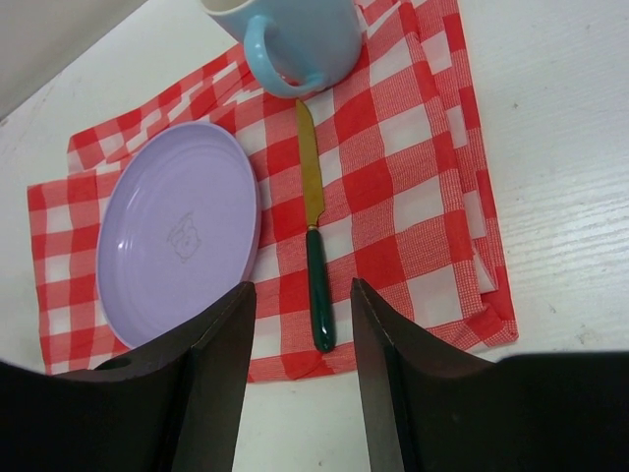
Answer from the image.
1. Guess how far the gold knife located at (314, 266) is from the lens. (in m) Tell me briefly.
Depth: 0.257 m.
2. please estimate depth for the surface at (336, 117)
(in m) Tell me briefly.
Its depth is about 0.280 m.
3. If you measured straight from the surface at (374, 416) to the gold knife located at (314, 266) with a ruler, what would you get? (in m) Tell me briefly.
0.168 m or so.
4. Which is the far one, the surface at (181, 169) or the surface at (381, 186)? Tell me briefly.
The more distant is the surface at (181, 169).
